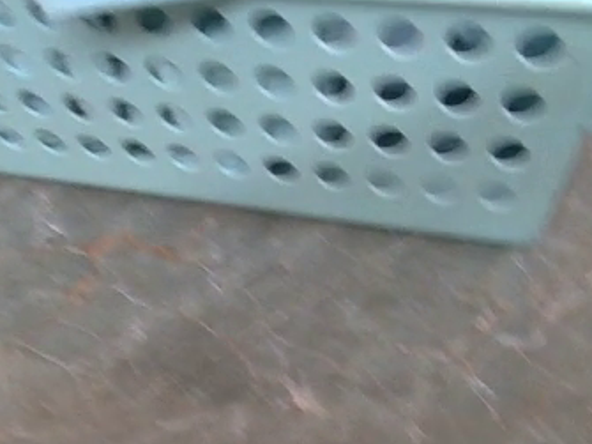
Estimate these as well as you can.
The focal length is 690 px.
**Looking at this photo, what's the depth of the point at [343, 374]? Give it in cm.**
18.2

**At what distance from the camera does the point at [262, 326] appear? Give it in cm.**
19.2

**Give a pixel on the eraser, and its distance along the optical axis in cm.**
Not in view

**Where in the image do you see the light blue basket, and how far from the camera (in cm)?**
[186, 115], 19.5 centimeters

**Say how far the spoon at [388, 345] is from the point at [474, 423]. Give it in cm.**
Not in frame

